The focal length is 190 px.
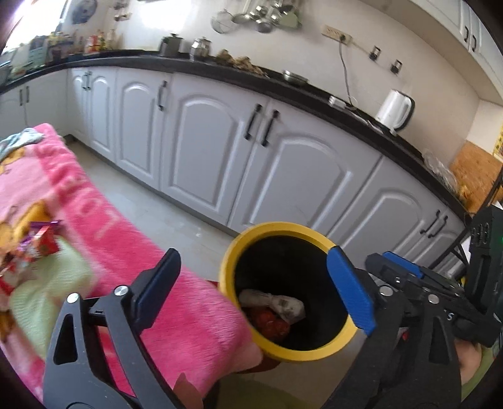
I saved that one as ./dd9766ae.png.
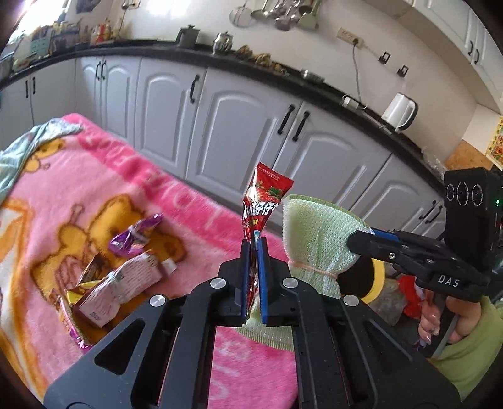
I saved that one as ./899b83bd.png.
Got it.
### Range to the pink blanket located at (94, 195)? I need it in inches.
9.0

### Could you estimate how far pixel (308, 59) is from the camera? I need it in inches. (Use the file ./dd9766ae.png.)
32.4

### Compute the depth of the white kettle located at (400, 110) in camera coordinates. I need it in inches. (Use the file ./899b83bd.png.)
28.7

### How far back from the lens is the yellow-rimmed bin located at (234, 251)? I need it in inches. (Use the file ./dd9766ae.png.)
12.0

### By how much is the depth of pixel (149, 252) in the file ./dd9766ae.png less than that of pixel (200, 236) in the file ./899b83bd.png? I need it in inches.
2.2

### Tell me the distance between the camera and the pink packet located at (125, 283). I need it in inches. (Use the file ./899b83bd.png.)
5.9

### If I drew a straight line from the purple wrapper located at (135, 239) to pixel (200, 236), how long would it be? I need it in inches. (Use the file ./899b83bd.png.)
3.5

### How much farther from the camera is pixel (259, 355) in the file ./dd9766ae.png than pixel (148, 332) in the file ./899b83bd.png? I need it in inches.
5.2

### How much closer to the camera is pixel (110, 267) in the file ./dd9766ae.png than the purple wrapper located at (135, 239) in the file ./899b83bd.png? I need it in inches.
1.4

